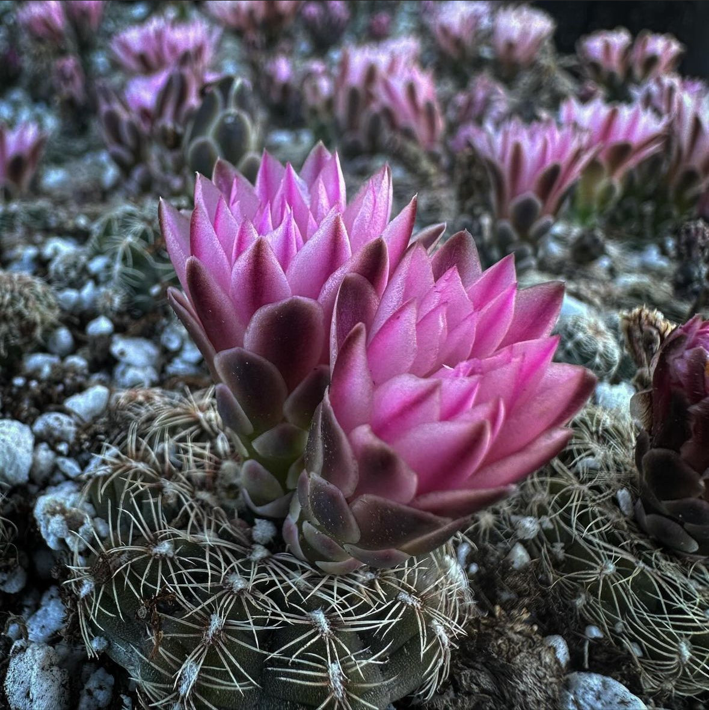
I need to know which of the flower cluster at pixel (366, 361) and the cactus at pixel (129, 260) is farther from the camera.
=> The cactus is the farther one.
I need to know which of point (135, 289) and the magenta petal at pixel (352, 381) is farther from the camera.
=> Point (135, 289) is the farther one.
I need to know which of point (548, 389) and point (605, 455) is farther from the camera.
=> Point (605, 455) is the farther one.
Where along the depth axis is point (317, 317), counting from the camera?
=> The camera is 11 cm from point (317, 317).
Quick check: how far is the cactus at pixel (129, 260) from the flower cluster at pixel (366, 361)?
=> I'd say 10 cm.
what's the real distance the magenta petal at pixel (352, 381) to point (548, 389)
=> The distance is about 2 cm.
